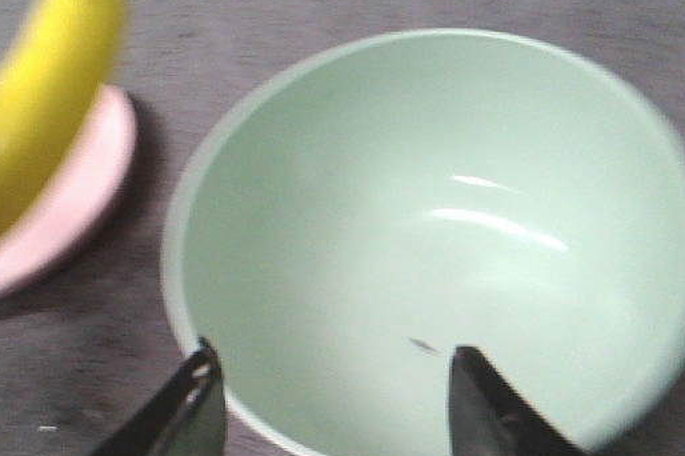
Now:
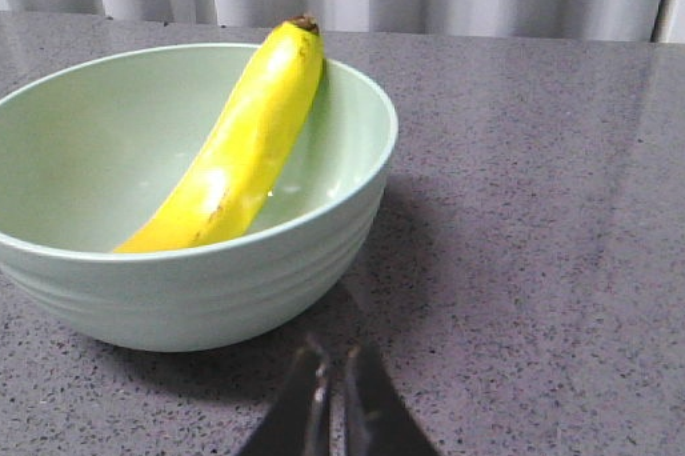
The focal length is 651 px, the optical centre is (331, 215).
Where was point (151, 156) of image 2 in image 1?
[357, 171]
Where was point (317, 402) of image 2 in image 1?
on the gripper
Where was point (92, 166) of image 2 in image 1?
[297, 197]
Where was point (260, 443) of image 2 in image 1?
on the gripper
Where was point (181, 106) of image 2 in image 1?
[387, 112]
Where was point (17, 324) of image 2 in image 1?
hidden
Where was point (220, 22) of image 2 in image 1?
out of view
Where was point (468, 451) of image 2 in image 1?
out of view
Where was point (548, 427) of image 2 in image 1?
out of view
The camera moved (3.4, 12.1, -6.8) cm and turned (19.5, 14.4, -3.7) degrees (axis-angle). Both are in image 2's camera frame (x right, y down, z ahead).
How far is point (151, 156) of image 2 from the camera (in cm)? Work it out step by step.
Same point in image 1: (357, 171)
Lens distortion: small
With the camera's turn undone = (357, 171) rotated by (-19.5, -14.4, 3.7) degrees = (183, 396)
Parallax in y = 396 − 156 = 240 px
Pixels from centre = 396 − 215 = 181 px
Depth = (focal length × move down − pixels from centre × move ahead) ÷ parallax = (651 × 12.1 − 181 × (-6.8)) ÷ 240 = (7877.1 − (-1230.8)) ÷ 240 = 9107.9 ÷ 240 = 37.9 cm
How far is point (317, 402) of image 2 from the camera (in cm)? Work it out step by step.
Same point in image 1: it moves with the camera, so can't triangulate
Depth by eye ≈ 9.1 cm
